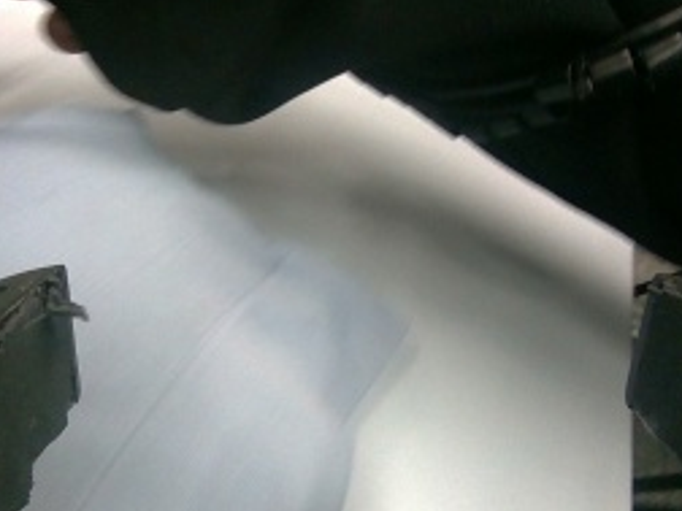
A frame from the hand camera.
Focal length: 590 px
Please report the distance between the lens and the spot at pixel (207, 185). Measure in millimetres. 286
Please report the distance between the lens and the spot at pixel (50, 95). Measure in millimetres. 306
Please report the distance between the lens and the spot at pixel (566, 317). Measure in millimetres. 286
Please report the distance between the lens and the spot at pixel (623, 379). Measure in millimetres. 268
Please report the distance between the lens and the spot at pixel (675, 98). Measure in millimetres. 213
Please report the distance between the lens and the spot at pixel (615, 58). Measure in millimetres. 203
